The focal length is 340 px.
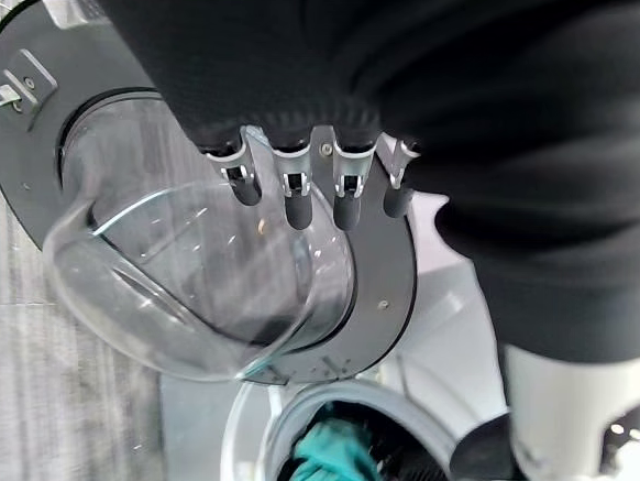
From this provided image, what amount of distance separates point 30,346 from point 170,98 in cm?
63.5

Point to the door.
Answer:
(194, 288)

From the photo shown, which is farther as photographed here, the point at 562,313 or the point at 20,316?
the point at 20,316

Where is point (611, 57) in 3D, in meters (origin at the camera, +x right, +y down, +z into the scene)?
(0.036, -0.022, 0.042)

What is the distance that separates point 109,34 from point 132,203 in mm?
139

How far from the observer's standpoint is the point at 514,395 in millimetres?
86

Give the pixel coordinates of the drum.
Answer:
(421, 472)

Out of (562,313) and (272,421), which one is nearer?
(562,313)

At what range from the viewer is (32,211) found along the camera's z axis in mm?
376

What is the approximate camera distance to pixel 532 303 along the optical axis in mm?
73

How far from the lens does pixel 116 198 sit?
1.086 ft

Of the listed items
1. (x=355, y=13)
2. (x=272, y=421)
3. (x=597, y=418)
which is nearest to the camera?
(x=355, y=13)

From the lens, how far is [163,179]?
317 millimetres

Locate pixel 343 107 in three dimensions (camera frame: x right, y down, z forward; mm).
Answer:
(5, -30, 79)

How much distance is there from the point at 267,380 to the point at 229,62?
1.465ft

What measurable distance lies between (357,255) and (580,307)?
0.249 m

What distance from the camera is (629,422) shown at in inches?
2.80

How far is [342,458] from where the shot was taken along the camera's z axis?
45.6 cm

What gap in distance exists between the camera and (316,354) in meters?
0.401
